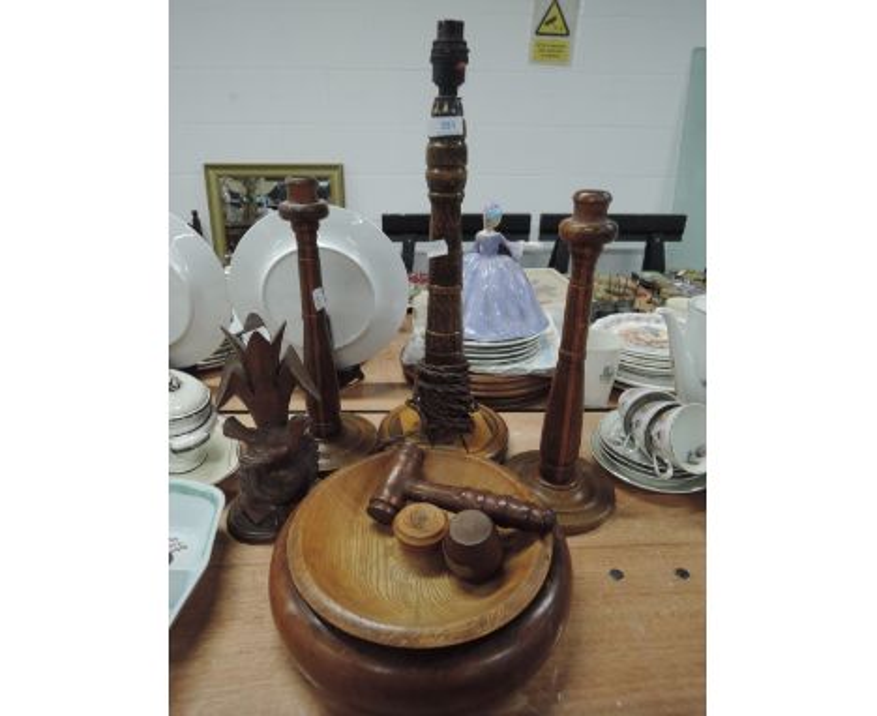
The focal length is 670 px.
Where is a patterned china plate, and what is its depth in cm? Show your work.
Position in the image: (643, 478)
Edges: (591, 450), (699, 492)
Apparent size = √((699 - 591)² + (492 - 450)²) = 116 px
Physical size ≈ 13.8 cm
Depth = focal length × physical size / apparent size = 670 × 13.8 / 116 = 79.7 cm
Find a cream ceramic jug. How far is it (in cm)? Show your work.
Position in the image: (688, 349)
Edges: (688, 302), (692, 402)
Apparent size = √((692 - 688)² + (402 - 302)²) = 100 px
Physical size ≈ 11.5 cm
Depth = focal length × physical size / apparent size = 670 × 11.5 / 100 = 77.0 cm
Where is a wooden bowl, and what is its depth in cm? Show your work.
Position in the image: (398, 574)
Edges: (285, 546), (544, 576)
Apparent size = √((544 - 285)² + (576 - 546)²) = 261 px
Physical size ≈ 23.1 cm
Depth = focal length × physical size / apparent size = 670 × 23.1 / 261 = 59.3 cm
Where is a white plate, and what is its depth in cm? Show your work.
Position in the image: (343, 282)
Edges: (233, 257), (407, 304)
Apparent size = √((407 - 233)² + (304 - 257)²) = 180 px
Physical size ≈ 23.8 cm
Depth = focal length × physical size / apparent size = 670 × 23.8 / 180 = 88.6 cm
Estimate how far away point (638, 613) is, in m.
0.638
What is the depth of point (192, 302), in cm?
89.8
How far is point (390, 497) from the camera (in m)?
0.643
